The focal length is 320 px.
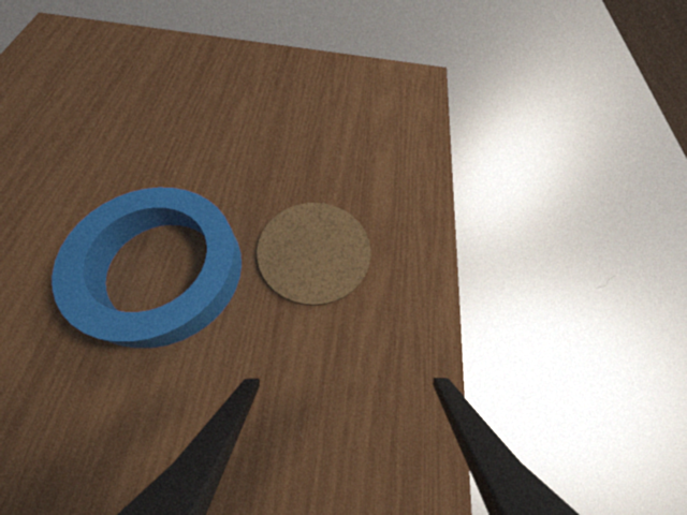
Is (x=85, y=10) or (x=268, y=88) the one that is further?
(x=85, y=10)

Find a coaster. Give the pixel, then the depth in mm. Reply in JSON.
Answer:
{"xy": [313, 253], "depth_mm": 241}

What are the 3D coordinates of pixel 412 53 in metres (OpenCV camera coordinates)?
(0.079, -0.234, 0.365)

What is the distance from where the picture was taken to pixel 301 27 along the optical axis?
0.371m

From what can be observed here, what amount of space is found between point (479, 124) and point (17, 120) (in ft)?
1.395

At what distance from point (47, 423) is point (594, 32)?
665 millimetres

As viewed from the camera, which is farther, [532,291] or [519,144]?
[519,144]

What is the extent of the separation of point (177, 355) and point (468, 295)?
208mm

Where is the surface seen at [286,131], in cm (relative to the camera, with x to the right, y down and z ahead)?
(-5.3, -11.7, 29.7)

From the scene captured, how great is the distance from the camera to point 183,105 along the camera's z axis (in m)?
0.302

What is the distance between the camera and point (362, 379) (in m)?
0.209

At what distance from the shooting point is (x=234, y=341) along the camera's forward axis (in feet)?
0.701

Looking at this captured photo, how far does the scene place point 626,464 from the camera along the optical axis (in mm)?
201

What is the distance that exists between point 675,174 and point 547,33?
0.229m

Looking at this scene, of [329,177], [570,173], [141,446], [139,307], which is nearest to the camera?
[141,446]

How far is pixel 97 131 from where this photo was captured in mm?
282

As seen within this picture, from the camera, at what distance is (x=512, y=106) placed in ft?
1.108

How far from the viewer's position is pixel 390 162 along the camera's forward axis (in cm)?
29.0
